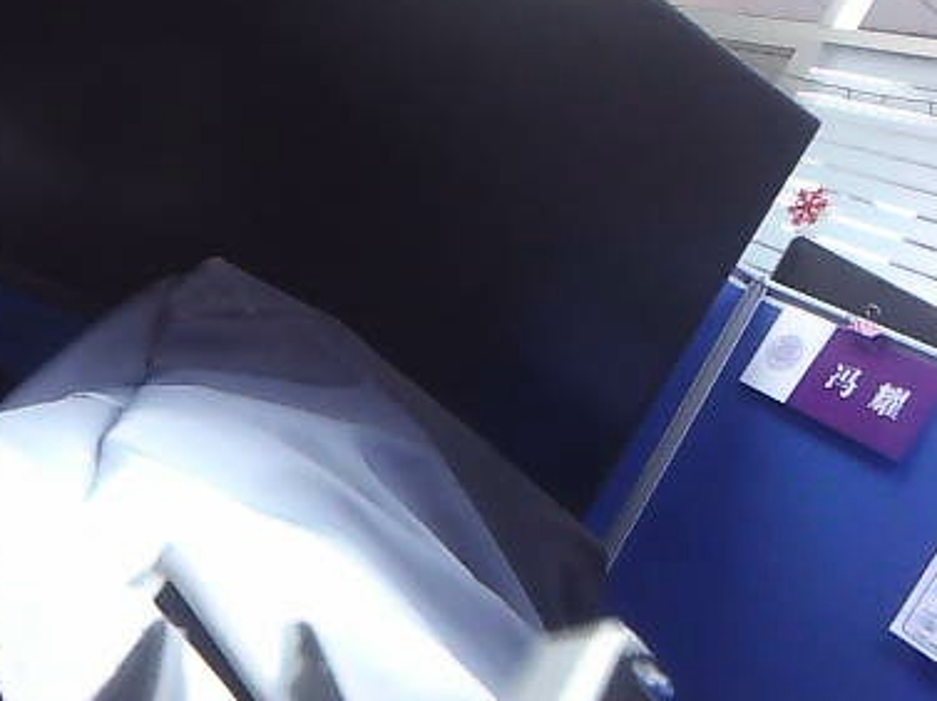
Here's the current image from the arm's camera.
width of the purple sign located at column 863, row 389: 10.7 cm.
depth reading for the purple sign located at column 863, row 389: 97.1 cm.
